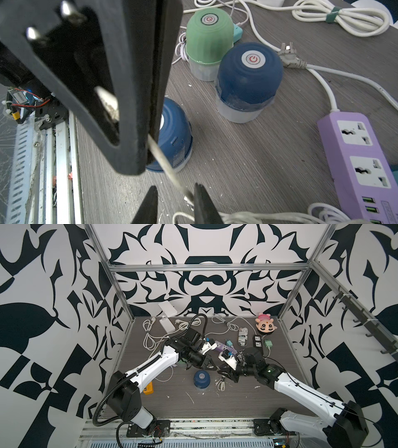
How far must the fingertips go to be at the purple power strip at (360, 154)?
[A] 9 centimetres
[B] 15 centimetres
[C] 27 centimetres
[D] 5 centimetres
[C] 27 centimetres
